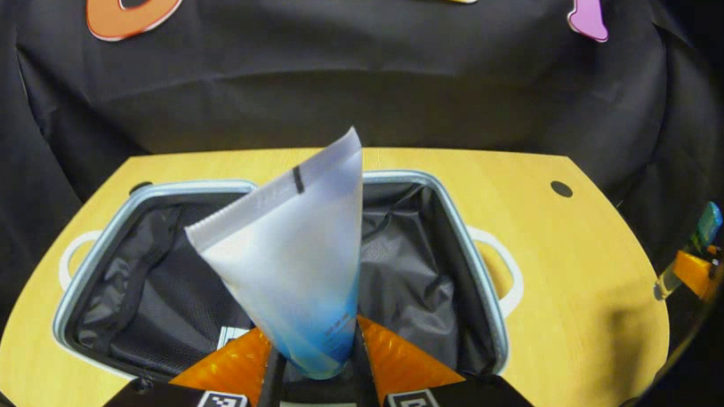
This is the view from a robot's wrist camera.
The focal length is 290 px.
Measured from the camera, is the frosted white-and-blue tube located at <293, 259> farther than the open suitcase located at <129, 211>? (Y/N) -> N
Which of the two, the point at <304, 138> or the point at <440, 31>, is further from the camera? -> the point at <304, 138>
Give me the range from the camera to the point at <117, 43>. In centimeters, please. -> about 30 centimetres
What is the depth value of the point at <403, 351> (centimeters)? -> about 10 centimetres
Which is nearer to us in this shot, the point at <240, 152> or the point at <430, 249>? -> the point at <430, 249>
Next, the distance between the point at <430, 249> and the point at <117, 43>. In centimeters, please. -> about 69 centimetres
